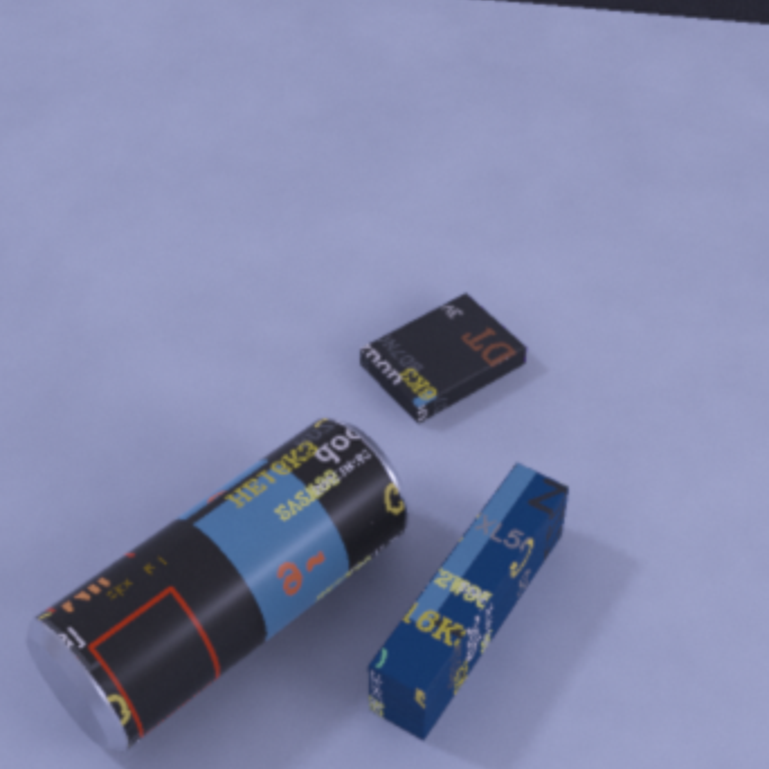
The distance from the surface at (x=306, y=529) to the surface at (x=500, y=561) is 6.9 cm.
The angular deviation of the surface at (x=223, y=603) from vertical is 44 degrees.
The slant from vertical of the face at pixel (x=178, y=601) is 65 degrees.
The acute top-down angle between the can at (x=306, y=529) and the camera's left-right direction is 43 degrees.
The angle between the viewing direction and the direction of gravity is 42 degrees.
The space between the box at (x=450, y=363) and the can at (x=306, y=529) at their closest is 4.6 cm.
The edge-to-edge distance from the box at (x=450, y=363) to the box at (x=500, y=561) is 5.7 cm.
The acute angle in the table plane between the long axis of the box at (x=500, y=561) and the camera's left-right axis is 57 degrees.
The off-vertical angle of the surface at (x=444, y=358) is 90 degrees.
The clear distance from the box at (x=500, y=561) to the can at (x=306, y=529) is 2.2 cm.
